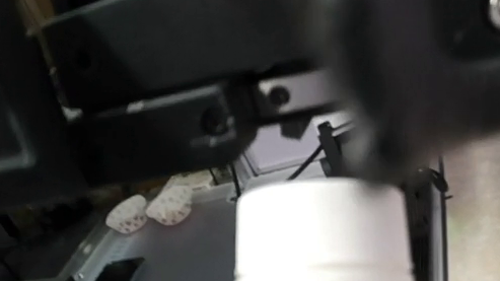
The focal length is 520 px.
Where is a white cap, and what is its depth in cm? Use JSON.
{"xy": [319, 232], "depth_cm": 7.2}
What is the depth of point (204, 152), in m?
0.124
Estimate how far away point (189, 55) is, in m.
0.122
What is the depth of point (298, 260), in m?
0.070
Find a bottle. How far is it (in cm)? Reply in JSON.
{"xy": [325, 256], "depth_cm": 7.0}
